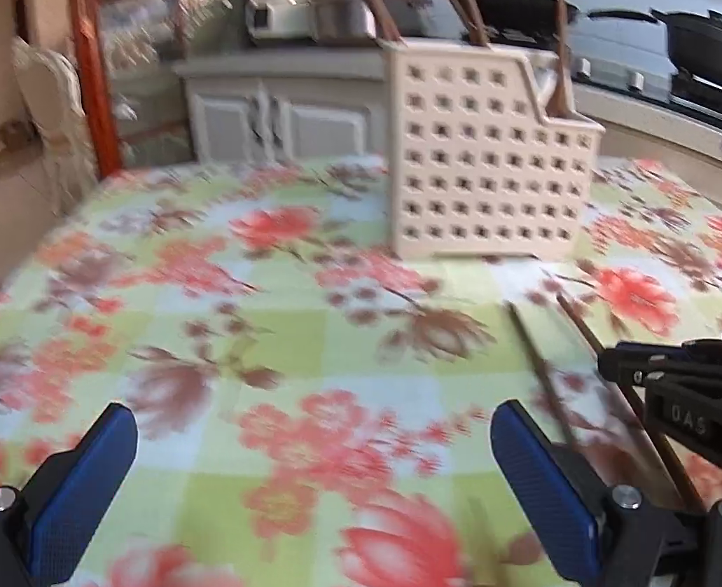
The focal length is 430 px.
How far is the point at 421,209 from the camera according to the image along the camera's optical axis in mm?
284

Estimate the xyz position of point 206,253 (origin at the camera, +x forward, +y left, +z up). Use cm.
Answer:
(31.8, 11.9, 3.1)

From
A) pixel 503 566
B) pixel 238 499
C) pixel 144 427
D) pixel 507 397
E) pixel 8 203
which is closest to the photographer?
pixel 503 566

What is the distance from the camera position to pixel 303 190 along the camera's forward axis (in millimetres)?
415

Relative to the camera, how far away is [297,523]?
15.2 centimetres

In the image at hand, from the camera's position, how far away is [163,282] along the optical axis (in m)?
0.288

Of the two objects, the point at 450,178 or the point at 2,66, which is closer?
the point at 450,178

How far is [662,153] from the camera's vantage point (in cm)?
51.0

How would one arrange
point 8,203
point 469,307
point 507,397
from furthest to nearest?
point 8,203 → point 469,307 → point 507,397

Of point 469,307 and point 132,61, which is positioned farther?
point 132,61

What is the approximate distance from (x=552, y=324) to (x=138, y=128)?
1429 millimetres

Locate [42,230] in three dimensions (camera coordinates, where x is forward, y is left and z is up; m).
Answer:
(2.005, 1.843, 0.365)

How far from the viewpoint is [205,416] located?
0.638ft

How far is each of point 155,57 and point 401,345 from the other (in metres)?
1.441

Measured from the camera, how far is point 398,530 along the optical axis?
0.496 ft

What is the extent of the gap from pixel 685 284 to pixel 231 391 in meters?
0.353

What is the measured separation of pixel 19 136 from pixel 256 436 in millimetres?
5701

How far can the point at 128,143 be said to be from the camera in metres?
1.227

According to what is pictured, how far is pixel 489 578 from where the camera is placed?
0.434 ft

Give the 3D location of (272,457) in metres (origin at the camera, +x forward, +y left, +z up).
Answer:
(0.178, 0.038, -0.072)

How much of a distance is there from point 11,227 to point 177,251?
108.16 inches

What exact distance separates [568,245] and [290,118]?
83.1cm
